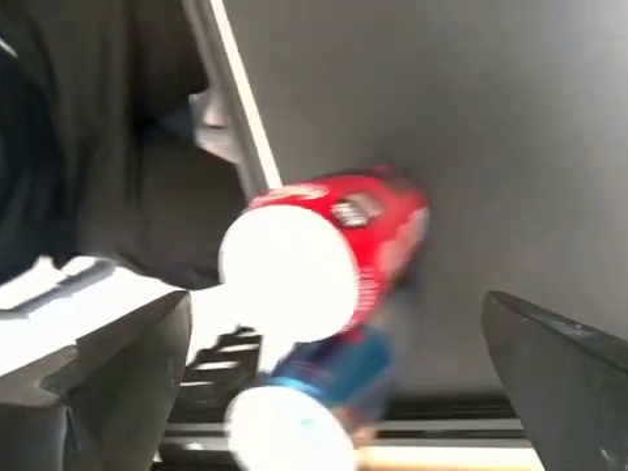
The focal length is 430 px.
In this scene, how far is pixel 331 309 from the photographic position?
0.534 ft

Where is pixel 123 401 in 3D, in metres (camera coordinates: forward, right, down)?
(0.071, -0.033, 0.029)

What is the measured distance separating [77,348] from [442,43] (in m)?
0.236

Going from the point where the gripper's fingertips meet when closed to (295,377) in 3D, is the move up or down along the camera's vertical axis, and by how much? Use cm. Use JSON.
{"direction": "down", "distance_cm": 3.9}

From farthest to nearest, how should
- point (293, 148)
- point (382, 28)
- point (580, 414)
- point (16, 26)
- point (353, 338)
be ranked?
1. point (16, 26)
2. point (293, 148)
3. point (382, 28)
4. point (353, 338)
5. point (580, 414)

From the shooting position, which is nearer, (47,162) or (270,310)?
(270,310)

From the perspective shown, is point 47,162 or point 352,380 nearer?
point 352,380

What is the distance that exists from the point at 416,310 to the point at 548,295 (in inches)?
3.00

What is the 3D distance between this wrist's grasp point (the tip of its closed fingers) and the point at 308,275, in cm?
5.7

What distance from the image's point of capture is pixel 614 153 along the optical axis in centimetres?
21.5

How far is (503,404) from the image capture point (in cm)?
26.6

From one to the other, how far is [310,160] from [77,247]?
306mm

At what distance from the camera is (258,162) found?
303 millimetres

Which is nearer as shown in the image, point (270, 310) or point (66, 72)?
point (270, 310)

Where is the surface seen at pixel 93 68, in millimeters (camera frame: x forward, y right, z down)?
(396, -212, -160)

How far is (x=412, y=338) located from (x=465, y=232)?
0.079 m

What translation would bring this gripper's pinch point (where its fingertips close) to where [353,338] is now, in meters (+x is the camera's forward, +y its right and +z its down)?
(0.086, 0.012, 0.028)

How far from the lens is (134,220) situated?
0.423m

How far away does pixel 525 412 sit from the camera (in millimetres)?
89

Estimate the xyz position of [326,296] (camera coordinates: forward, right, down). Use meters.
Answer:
(0.164, 0.005, 0.023)

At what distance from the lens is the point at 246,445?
0.187 metres

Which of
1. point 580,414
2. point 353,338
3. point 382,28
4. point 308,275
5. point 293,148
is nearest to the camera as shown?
point 580,414

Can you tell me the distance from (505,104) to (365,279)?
0.138 metres

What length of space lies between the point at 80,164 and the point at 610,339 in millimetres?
455

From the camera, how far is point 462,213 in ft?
0.829

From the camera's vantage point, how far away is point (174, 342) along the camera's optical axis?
3.61 inches

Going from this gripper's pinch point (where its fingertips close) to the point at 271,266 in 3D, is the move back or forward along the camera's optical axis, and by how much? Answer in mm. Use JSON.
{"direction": "forward", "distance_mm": 62}
